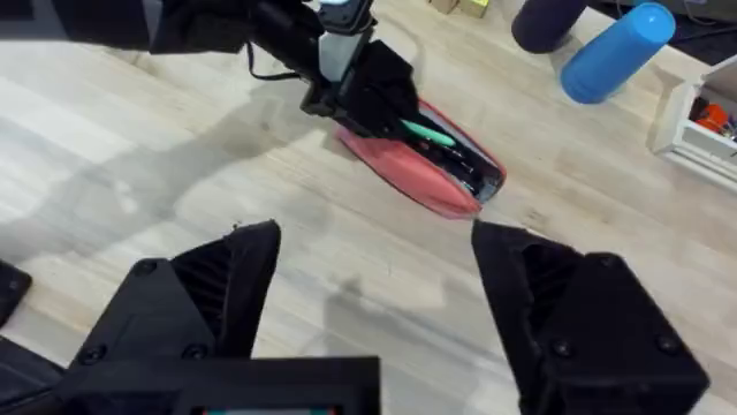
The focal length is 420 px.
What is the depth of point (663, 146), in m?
0.58
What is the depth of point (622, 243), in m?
0.57
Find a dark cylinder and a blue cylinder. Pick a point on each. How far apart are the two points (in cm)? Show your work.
Dark cylinder: at (546, 19), depth: about 56.2 cm
Blue cylinder: at (623, 47), depth: about 50.0 cm
Gap across the image: about 9.0 cm
Depth gap = 56.2 - 50.0 = 6.2 cm
Total distance = sqrt(gap across the image^2 + depth gap^2) = sqrt(9.0^2 + 6.2^2) = 10.9 cm
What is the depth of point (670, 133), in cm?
57.9
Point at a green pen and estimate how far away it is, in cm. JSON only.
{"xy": [420, 130], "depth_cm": 47.8}
